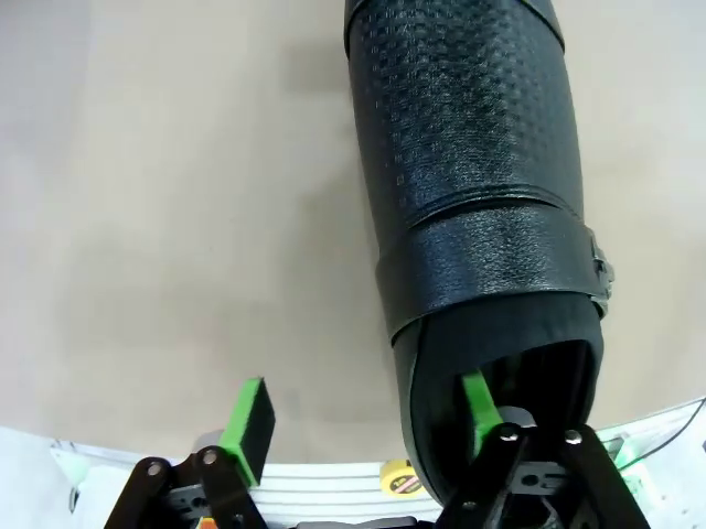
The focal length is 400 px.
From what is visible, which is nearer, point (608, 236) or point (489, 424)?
point (489, 424)

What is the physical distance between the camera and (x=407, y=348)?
10.6 cm

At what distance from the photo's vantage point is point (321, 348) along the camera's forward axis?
203mm

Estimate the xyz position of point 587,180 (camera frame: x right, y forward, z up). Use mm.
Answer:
(113, 170, 45)

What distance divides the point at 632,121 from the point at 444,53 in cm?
12.5

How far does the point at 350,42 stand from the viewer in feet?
0.430

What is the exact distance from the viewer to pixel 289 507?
475 mm

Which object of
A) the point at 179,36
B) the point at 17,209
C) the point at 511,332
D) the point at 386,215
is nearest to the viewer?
the point at 511,332

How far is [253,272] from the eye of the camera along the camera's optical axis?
0.606 feet

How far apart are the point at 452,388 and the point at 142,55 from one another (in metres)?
0.180

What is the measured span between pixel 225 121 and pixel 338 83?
0.050m

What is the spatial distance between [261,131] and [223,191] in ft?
0.104

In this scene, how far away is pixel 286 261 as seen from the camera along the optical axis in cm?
18.3

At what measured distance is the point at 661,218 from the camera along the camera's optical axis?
17.9cm

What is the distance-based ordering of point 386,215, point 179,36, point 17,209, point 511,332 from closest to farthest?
point 511,332, point 386,215, point 179,36, point 17,209

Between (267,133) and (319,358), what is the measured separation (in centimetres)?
11.5

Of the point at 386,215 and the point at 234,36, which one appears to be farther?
the point at 234,36

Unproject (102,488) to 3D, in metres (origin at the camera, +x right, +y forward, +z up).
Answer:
(-0.332, 0.392, -0.284)

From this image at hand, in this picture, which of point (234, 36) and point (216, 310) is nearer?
point (234, 36)

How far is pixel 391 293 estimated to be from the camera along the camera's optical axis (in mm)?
113

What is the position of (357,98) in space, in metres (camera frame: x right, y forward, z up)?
(0.001, 0.129, 0.059)

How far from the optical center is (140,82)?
5.75 inches

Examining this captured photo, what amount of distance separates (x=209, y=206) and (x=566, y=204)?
0.471 ft
